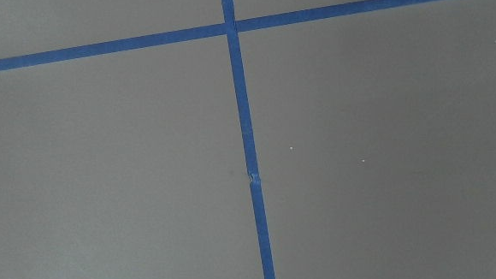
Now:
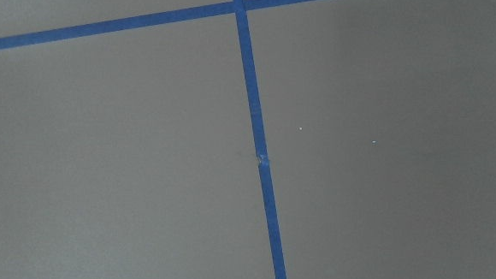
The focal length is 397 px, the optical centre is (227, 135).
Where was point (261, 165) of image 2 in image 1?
[252, 184]
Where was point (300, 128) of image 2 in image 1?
[291, 148]
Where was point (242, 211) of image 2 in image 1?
[234, 229]
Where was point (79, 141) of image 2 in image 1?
[74, 161]
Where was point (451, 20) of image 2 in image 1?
[440, 41]
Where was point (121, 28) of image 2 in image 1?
[113, 50]
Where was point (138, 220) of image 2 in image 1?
[133, 237]
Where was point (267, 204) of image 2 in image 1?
[259, 222]
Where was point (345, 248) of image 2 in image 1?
[335, 264]
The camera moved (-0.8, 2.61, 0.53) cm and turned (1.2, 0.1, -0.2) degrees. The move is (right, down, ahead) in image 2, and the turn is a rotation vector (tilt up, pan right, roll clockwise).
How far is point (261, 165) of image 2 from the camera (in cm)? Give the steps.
In image 1: (252, 184)
Lens distortion: small
With the camera's turn undone = (252, 184) rotated by (-1.2, -0.1, 0.2) degrees = (251, 193)
Shift in y = 193 - 165 = 28 px
Pixels from centre = 193 - 135 = 58 px
Depth = (focal length × move down - pixels from centre × move ahead) / shift = (397 × 2.61 - 58 × 0.53) / 28 = (1036.17 - 30.74) / 28 = 1005.43 / 28 = 35.9 cm
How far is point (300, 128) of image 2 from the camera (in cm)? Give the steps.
In image 1: (291, 148)
Lens distortion: small
With the camera's turn undone = (291, 148) rotated by (-1.2, -0.1, 0.2) degrees = (290, 157)
Shift in y = 157 - 128 = 29 px
Pixels from centre = 157 - 135 = 22 px
Depth = (focal length × move down - pixels from centre × move ahead) / shift = (397 × 2.61 - 22 × 0.53) / 29 = (1036.17 - 11.66) / 29 = 1024.51 / 29 = 35.3 cm
